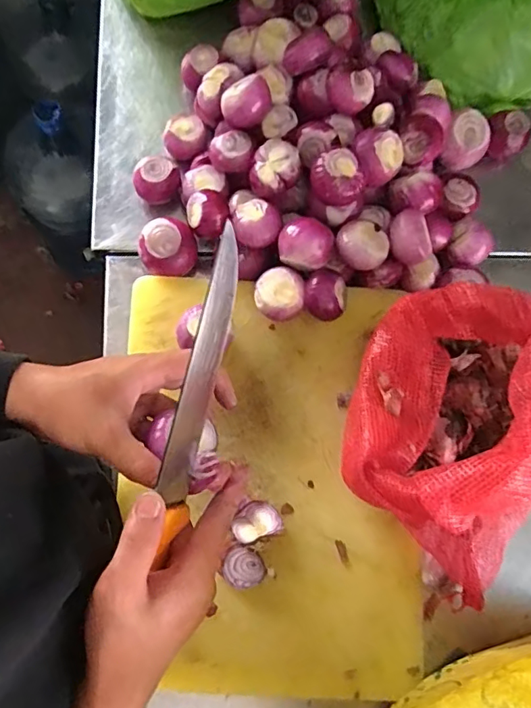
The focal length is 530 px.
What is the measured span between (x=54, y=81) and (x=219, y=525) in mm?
1073

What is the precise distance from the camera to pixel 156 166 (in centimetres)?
56.3

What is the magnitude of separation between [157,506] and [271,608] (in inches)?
9.20

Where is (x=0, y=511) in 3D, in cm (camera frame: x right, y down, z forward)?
(-15.3, 9.1, 28.1)

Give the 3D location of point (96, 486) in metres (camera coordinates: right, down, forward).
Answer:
(-0.149, 0.117, 0.439)

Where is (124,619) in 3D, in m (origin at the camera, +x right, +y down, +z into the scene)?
(-0.086, 0.162, 0.300)

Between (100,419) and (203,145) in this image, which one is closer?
(100,419)

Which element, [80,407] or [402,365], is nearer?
[80,407]

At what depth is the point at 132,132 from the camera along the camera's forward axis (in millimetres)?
608

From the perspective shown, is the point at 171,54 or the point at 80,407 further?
the point at 171,54

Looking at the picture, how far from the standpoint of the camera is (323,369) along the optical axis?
1.811 feet

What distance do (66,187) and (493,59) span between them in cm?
75.3

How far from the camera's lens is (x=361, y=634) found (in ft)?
1.59

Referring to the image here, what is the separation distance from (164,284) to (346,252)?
0.19 meters

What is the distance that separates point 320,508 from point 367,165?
0.34m

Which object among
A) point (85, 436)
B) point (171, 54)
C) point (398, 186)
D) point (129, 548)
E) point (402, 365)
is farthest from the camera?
point (171, 54)

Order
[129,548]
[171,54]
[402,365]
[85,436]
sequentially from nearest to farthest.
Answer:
[129,548], [85,436], [402,365], [171,54]

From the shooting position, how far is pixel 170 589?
1.032 ft

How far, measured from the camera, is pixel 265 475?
0.52 metres

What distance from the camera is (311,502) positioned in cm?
52.1

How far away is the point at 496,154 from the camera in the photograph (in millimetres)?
646

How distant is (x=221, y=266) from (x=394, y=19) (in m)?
0.49

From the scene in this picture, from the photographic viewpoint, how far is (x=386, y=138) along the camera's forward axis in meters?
0.55
